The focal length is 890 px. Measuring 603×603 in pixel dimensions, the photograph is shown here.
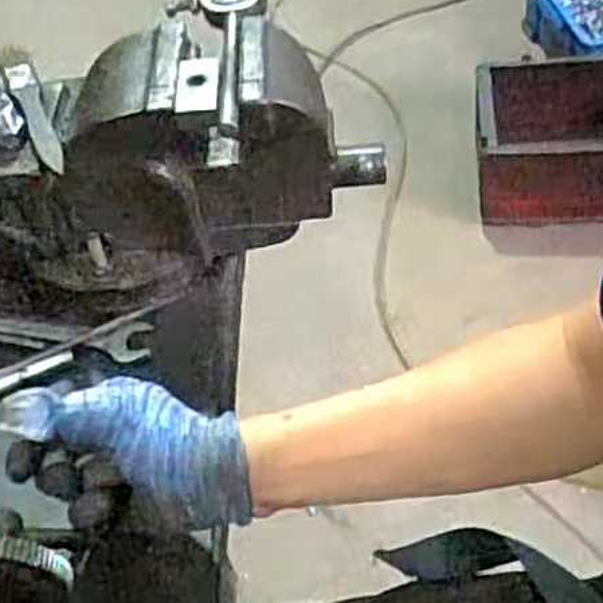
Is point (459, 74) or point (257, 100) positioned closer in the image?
point (257, 100)

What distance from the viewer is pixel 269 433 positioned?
465 millimetres

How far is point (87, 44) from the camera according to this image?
8.225 ft

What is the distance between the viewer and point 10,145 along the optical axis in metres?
0.594

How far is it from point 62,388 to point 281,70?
0.848 ft

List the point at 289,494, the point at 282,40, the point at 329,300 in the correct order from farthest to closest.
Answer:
1. the point at 329,300
2. the point at 282,40
3. the point at 289,494

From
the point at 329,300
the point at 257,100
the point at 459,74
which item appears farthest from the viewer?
the point at 459,74

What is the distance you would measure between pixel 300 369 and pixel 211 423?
3.011 ft

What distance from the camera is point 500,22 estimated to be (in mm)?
1934

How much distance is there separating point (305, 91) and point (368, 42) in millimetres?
1378

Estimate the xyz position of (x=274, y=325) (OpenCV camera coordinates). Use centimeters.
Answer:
(-4.2, 3.7, 140.5)

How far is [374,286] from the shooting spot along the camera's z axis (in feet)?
4.767

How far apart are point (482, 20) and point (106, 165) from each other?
1535 mm

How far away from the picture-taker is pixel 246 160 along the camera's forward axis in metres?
0.611

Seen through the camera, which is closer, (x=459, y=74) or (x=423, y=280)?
(x=423, y=280)

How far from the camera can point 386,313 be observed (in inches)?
56.73

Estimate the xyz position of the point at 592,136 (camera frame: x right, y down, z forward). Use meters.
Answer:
(0.499, -0.282, 1.492)

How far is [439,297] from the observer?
1.456m

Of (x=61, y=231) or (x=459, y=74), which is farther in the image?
(x=459, y=74)

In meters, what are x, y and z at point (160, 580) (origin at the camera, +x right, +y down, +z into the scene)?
(-0.078, 0.154, 0.505)

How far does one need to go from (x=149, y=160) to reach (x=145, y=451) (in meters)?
0.222

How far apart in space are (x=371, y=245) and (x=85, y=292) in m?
0.872

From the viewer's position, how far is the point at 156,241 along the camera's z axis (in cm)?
64.4
